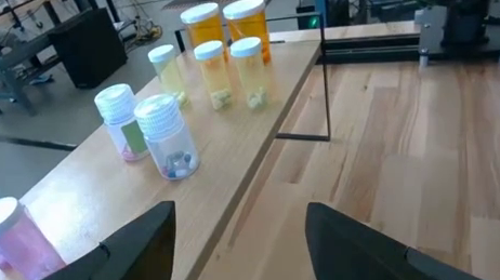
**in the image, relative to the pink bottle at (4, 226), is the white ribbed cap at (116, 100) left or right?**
right

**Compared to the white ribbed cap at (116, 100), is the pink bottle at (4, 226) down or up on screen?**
down

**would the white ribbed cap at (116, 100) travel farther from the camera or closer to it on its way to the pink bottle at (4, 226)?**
closer

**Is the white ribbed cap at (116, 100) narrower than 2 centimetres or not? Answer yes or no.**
no

